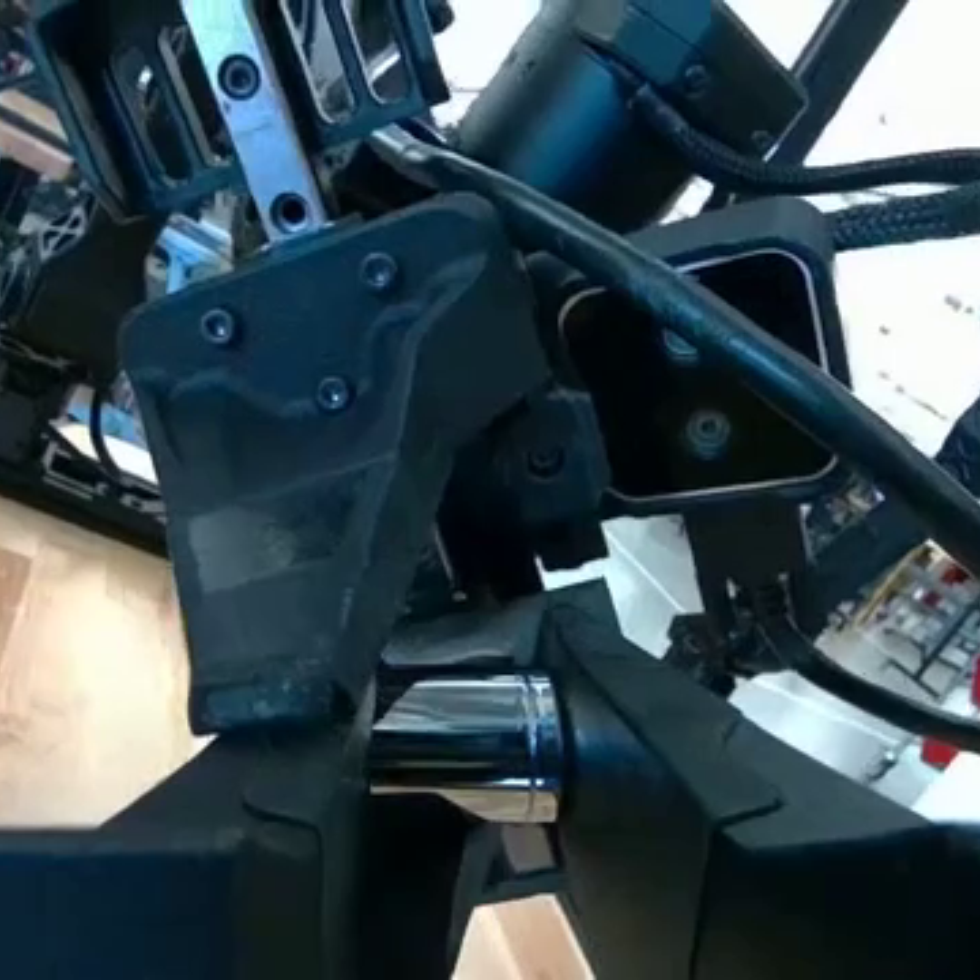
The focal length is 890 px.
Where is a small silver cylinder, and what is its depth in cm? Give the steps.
Location: (466, 736)
Edges: (465, 679), (465, 809)
Span in pixels = 809 - 679 = 130 px
Physical span ~ 1.4 cm
Depth = focal length * physical span / span in pixels = 890 * 1.4 / 130 = 9.6 cm
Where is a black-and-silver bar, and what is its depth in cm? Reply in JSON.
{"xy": [240, 69], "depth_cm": 12.6}
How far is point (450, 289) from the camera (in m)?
0.12
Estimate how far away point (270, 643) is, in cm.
8.5
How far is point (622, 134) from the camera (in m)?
0.20
